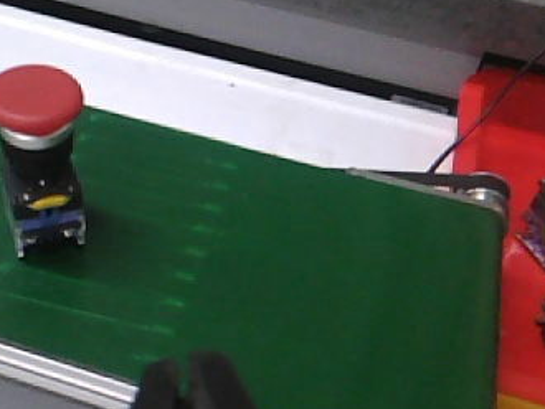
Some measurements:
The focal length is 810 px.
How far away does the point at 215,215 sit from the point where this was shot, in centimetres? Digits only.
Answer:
37
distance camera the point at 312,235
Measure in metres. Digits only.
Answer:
0.37
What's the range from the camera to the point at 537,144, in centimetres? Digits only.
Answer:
56
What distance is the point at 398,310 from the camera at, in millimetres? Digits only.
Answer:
348
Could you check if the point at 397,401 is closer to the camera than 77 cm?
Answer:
yes
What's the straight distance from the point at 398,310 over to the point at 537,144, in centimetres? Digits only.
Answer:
25
